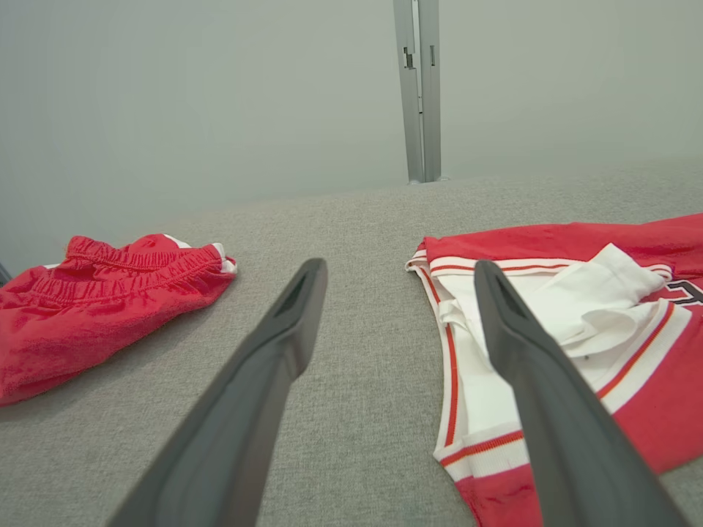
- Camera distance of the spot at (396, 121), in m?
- roughly 0.708 meters
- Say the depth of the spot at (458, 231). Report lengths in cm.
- roughly 32.8 centimeters
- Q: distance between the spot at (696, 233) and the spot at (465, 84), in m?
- roughly 0.546 meters
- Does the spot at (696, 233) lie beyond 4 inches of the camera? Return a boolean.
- true
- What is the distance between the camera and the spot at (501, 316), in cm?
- roughly 8.4 centimeters
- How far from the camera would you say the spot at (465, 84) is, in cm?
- roughly 66.5 centimeters
